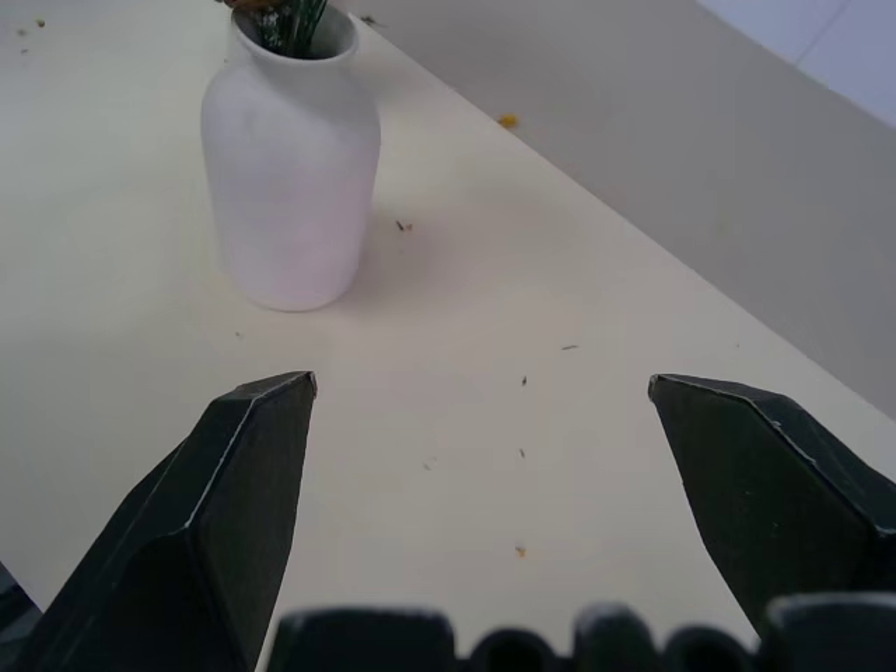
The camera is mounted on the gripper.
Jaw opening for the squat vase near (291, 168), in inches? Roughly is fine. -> 3 inches
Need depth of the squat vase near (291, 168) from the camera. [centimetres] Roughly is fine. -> 23 centimetres
